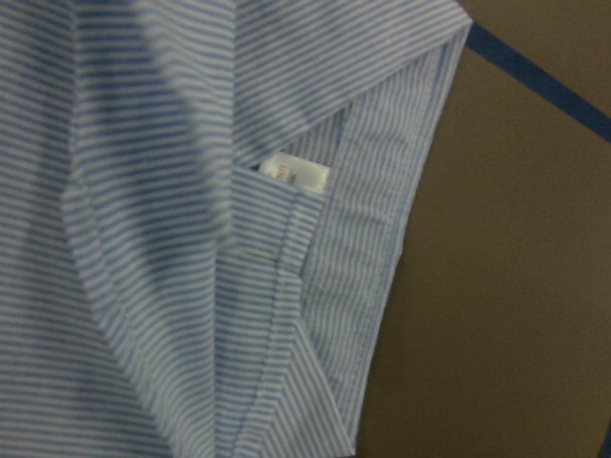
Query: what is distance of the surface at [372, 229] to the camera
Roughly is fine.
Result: 0.16 meters
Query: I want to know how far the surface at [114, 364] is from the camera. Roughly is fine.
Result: 0.13 meters
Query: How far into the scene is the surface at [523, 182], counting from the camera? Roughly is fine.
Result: 0.19 meters
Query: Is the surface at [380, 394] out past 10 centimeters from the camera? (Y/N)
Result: Y
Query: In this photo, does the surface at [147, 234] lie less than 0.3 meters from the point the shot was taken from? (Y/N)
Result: Y
